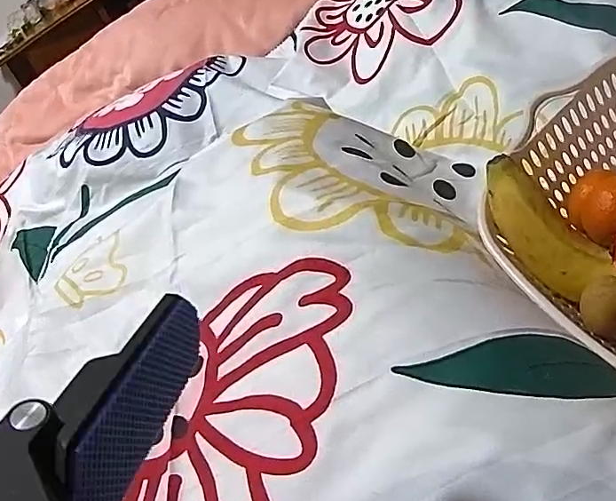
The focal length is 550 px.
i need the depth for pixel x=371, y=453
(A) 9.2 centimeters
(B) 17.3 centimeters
B
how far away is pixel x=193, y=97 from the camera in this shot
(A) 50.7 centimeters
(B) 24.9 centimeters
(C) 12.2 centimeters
A
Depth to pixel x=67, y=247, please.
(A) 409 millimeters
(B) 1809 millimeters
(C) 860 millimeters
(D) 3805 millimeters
A
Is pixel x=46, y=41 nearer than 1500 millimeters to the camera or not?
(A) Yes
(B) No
B
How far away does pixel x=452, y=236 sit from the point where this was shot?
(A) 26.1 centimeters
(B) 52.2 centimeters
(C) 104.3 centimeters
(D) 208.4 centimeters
A
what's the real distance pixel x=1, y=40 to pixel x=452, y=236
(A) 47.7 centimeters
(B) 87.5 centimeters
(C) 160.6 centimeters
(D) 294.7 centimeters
D
